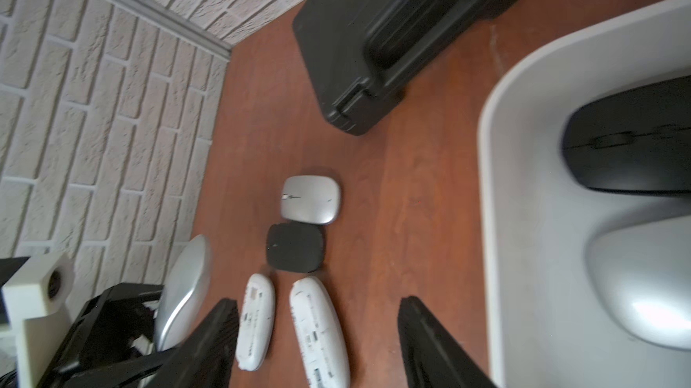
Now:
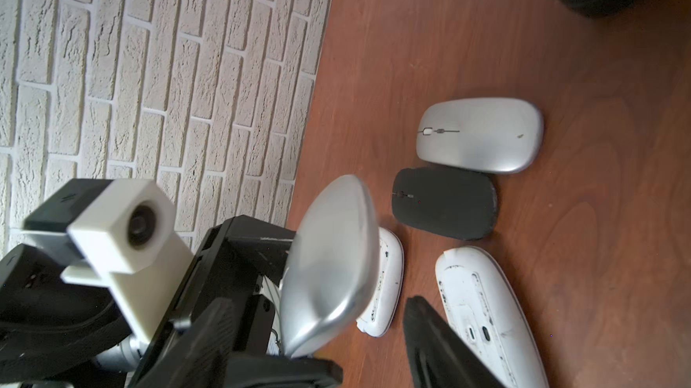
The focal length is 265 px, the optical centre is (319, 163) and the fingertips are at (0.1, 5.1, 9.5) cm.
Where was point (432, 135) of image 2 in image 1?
[287, 199]
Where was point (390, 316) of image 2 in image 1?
[265, 348]
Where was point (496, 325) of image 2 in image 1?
[319, 327]
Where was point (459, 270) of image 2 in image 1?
[301, 294]
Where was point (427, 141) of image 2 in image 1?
[285, 203]
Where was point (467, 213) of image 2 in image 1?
[307, 253]
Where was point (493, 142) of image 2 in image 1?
[317, 204]
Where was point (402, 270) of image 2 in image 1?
[273, 306]
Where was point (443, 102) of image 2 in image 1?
[294, 176]
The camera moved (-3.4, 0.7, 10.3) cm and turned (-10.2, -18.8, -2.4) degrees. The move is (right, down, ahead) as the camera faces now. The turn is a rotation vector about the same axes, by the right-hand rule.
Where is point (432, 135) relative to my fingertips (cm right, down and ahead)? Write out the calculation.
In image 1: (287, 199)
Lens distortion: small
With the camera's turn undone = (287, 199) rotated by (10.2, 18.8, 2.4) degrees = (375, 152)
Shift in x = 375 - 432 = -57 px
Pixels from centre = 375 - 319 = 56 px
Depth = (focal length * move right - pixels from centre * move ahead) / shift = (265 * (-3.4) - 56 * 10.3) / (-57) = (-901 - 576.8) / (-57) = -1477.8 / (-57) = 25.9 cm
Right of the camera = (x - centre x) * depth / focal length = (432 - 319) * 25.9 / 265 = 11.0 cm
Down from the camera = (y - centre y) * depth / focal length = (135 - 163) * 25.9 / 265 = -2.7 cm
From the fingertips = (right, down, depth) - fingertips = (11.0, -2.7, 25.9) - (0.1, 5.1, 9.5) = (10.9, -7.8, 16.4) cm
Between the fingers? no
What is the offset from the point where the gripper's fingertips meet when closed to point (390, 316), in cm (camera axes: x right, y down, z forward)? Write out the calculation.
In image 1: (265, 348)
Lens distortion: small
With the camera's turn undone = (265, 348) rotated by (10.2, 18.8, 2.4) degrees = (348, 282)
Shift in x = 348 - 390 = -42 px
Pixels from centre = 348 - 319 = 29 px
Depth = (focal length * move right - pixels from centre * move ahead) / shift = (265 * (-3.4) - 29 * 10.3) / (-42) = (-901 - 298.7) / (-42) = -1199.7 / (-42) = 28.6 cm
Right of the camera ≈ 7.8 cm
Down from the camera ≈ 15.5 cm
From the fingertips = (right, down, depth) - fingertips = (7.8, 15.5, 28.6) - (0.1, 5.1, 9.5) = (7.7, 10.4, 19.1) cm
Between the fingers? no
